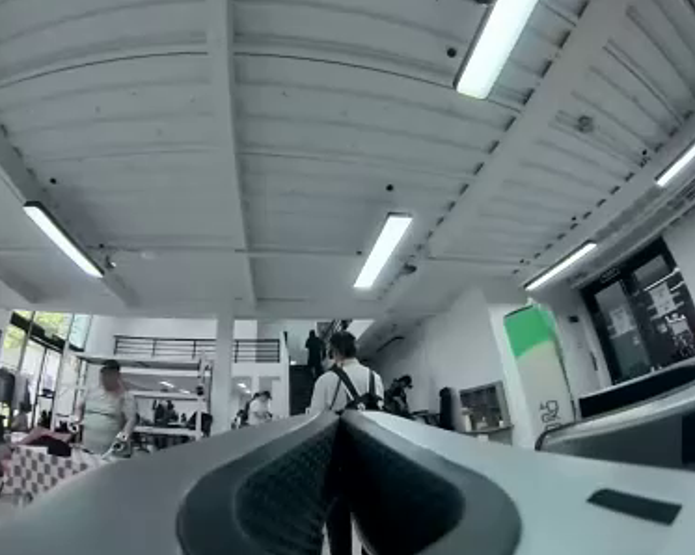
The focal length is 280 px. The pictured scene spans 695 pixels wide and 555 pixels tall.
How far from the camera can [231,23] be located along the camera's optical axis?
1.105 metres

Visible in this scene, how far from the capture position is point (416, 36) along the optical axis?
1.312 meters

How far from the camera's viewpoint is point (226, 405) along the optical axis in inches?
136.47

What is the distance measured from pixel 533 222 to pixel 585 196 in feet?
2.307

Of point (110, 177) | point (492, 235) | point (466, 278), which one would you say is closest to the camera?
point (110, 177)

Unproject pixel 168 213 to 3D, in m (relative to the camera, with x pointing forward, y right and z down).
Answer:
(2.371, -1.708, -0.619)

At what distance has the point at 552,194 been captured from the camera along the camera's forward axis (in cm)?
264.1

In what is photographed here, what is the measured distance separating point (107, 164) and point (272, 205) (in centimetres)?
148.2

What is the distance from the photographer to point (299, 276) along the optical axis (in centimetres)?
373.6

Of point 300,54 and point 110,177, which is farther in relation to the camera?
point 110,177

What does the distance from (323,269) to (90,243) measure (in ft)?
9.455

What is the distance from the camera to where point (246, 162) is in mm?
2024

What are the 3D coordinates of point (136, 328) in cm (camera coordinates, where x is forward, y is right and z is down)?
(559.2, -493.3, 121.9)

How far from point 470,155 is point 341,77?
125.3 centimetres

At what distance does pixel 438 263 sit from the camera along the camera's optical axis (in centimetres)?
335.0

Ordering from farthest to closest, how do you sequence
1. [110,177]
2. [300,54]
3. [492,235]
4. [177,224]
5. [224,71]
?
[492,235]
[177,224]
[110,177]
[300,54]
[224,71]

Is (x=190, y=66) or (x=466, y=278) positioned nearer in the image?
(x=190, y=66)

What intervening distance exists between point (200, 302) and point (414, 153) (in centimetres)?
373.8

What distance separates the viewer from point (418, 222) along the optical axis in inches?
115.06

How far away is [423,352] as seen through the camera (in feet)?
17.804

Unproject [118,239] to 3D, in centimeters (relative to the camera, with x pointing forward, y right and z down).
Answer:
(256.8, -253.7, -42.5)

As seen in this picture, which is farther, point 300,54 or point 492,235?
point 492,235

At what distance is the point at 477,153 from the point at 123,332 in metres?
7.564
